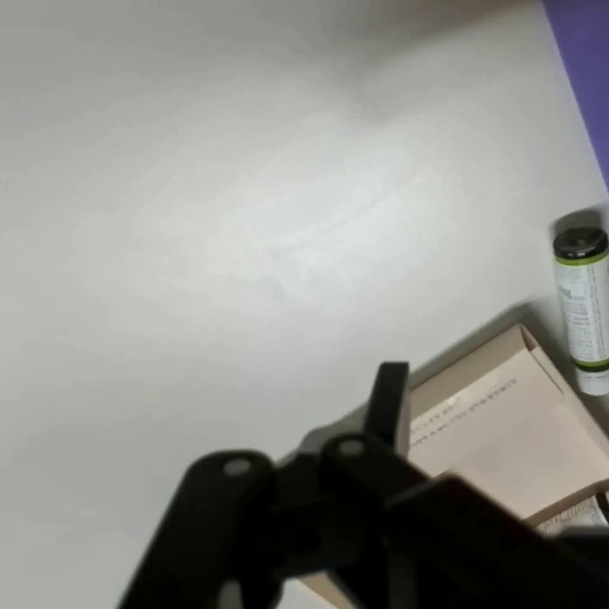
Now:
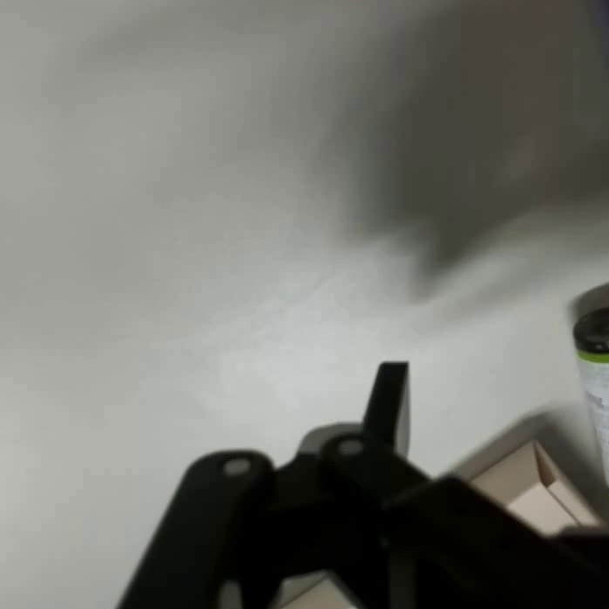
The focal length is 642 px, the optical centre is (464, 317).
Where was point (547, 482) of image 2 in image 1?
[530, 348]
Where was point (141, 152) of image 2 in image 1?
[254, 105]
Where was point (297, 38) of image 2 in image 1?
[372, 29]
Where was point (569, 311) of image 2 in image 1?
[550, 229]
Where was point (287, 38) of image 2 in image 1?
[365, 29]
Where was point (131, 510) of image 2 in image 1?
[224, 368]
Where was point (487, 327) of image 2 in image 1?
[492, 239]
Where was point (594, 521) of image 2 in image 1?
[560, 376]
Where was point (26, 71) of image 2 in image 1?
[177, 44]
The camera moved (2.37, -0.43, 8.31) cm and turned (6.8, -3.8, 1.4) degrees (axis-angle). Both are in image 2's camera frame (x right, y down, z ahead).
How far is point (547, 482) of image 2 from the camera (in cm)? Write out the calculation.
Same point in image 1: (530, 348)
Lens distortion: small
Corrected for the turn = (530, 348) rotated by (-6.8, 3.8, -1.4) degrees = (576, 424)
Shift in y = 424 - 482 = -58 px
Pixels from centre = 424 - 317 = 107 px
Depth = (focal length * move down - pixels from centre * move ahead) / shift = (642 * (-0.43) - 107 * 8.31) / (-58) = (-276.06 - 889.17) / (-58) = -1165.23 / (-58) = 20.1 cm
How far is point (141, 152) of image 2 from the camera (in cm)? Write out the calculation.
Same point in image 1: (254, 105)
Lens distortion: small
Corrected for the turn = (254, 105) rotated by (-6.8, 3.8, -1.4) degrees = (302, 194)
Shift in x = 302 - 141 = 161 px
Pixels from centre = 302 - 464 = -162 px
Depth = (focal length * move right - pixels from centre * move ahead) / shift = (642 * 2.37 - (-162) * 8.31) / 161 = (1521.54 - (-1346.22)) / 161 = 2867.76 / 161 = 17.8 cm
